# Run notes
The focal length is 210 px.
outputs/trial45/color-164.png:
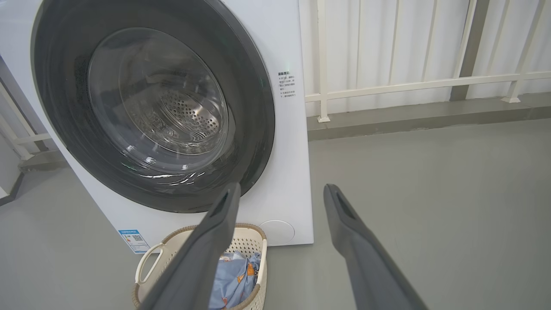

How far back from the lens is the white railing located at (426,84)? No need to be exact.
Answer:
1125 millimetres
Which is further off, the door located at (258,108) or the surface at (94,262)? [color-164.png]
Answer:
the surface at (94,262)
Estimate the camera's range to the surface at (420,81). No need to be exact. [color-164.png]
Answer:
1147 millimetres
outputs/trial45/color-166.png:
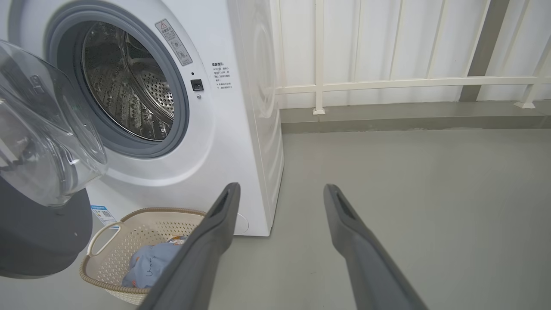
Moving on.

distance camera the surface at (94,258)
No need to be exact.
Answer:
483 millimetres
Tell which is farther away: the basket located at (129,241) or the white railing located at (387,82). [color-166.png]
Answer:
the white railing
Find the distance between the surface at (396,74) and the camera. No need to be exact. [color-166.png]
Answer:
1081 millimetres
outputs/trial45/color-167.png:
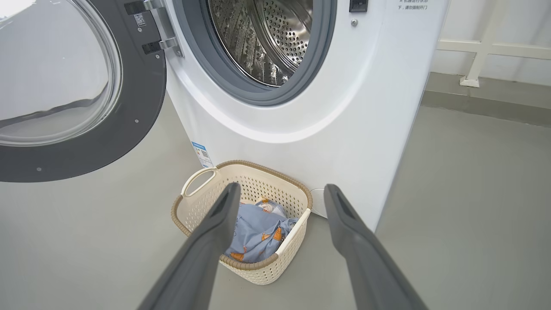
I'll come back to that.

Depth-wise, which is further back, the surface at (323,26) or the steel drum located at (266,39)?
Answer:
the steel drum located at (266,39)
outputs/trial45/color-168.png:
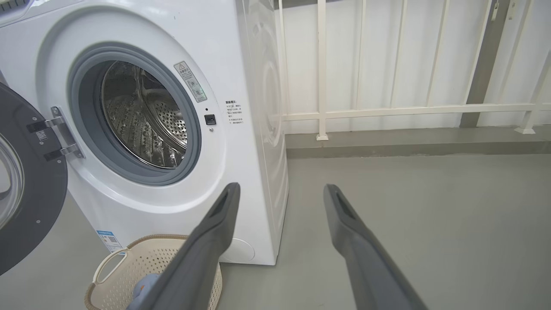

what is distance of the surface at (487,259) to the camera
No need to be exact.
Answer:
541 millimetres
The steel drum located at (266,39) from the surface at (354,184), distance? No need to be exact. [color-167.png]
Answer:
427 millimetres
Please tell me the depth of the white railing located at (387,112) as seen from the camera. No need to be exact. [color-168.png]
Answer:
1120 millimetres
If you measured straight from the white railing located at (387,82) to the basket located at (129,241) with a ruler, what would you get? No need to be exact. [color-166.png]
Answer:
1254 millimetres
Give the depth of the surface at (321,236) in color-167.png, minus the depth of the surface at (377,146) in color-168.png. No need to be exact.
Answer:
-619 millimetres
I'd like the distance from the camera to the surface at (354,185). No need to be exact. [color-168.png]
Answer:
926 millimetres
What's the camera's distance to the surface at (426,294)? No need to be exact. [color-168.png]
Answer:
483 millimetres
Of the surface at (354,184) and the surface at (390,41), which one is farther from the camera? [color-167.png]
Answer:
the surface at (354,184)
